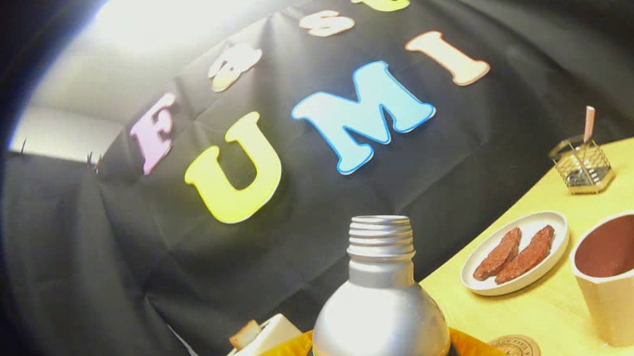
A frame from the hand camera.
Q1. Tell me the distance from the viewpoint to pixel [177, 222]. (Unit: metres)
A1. Approximately 0.756 metres.

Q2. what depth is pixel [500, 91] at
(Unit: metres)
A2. Approximately 0.607 metres.

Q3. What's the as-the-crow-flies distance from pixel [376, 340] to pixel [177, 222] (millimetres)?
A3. Approximately 834 millimetres.

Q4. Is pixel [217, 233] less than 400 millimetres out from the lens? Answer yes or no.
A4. No.

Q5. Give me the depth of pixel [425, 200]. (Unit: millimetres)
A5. Approximately 600 millimetres.

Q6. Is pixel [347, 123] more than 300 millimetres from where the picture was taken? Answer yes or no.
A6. Yes.

